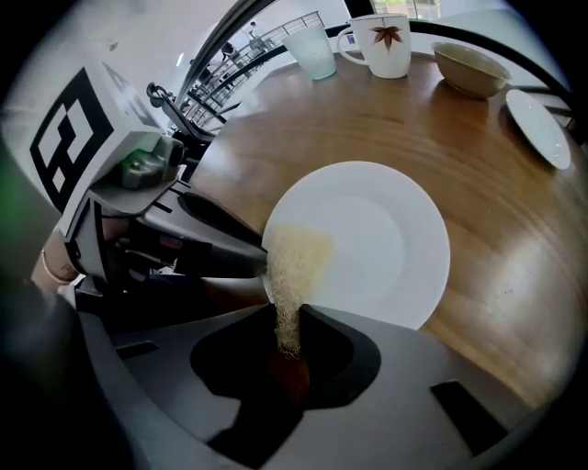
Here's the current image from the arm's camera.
How far off is the point at (x=305, y=147) from whoever took this picture (centimeters)?
Answer:
15.4 centimetres
What distance is the point at (x=417, y=257) from the camera at (centimeters)?
Answer:
7.7 centimetres
Need depth of the point at (x=327, y=254) from the camera. (in centimeters)
Answer:
12.1 centimetres
Relative to the camera, is the point at (x=313, y=127) farther off than the point at (x=214, y=145)? (Y/N)
Answer:
N
